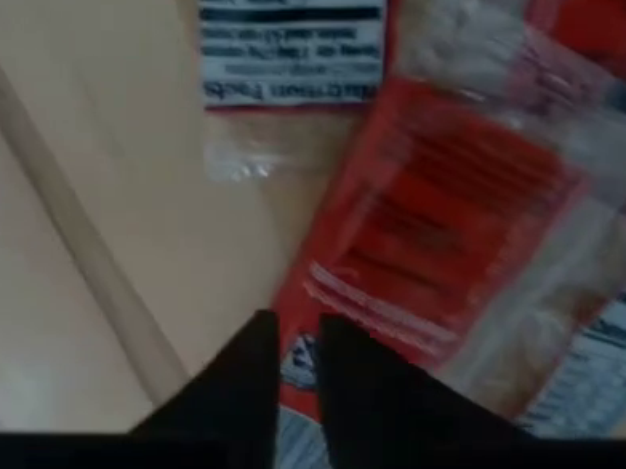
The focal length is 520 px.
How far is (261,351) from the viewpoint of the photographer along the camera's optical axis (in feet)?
0.27

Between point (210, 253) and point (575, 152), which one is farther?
point (210, 253)

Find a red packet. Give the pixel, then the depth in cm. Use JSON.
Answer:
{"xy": [445, 242], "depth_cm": 10.9}

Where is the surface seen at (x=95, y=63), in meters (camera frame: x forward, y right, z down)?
(0.104, -0.045, -0.036)

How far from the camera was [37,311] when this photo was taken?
0.421 ft

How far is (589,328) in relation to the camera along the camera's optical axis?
121mm

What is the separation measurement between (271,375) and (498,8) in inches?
2.84

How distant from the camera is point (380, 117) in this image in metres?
0.10

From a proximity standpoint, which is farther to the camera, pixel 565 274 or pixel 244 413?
pixel 565 274

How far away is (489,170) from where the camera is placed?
0.10m

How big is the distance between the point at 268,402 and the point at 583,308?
0.08 metres

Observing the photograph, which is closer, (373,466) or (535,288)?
(373,466)

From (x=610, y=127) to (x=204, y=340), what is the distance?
0.10 m

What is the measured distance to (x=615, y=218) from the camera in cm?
10.9

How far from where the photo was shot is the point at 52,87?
0.347ft

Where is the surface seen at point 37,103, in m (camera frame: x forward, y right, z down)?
(0.107, -0.060, -0.029)

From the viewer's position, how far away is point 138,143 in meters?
0.11

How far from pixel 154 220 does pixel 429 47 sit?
69 millimetres
